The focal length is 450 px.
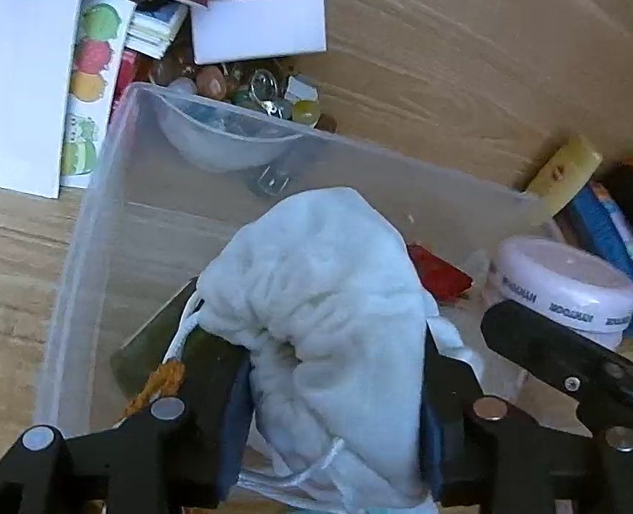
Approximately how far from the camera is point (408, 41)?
0.297 metres

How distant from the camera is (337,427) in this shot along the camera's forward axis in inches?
3.29

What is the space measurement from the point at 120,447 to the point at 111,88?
0.169m

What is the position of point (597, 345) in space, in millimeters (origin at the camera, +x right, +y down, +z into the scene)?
(84, 29, 114)

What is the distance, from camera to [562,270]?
13.8cm

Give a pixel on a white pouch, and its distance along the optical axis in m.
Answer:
(327, 316), 0.091 m

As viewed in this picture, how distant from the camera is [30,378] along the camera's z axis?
152mm

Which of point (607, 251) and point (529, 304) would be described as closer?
point (529, 304)

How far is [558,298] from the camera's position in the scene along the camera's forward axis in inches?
5.07

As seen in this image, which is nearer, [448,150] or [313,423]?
[313,423]

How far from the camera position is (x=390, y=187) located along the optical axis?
0.808 feet

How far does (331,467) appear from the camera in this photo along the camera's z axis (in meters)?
0.084

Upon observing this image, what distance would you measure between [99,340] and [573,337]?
181 mm

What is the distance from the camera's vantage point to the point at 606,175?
42.8 cm

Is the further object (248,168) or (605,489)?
(248,168)

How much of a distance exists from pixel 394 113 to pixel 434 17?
88mm

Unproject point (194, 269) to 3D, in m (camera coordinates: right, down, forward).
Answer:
(-0.062, 0.007, 0.223)

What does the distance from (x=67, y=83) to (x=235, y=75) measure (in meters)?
0.094
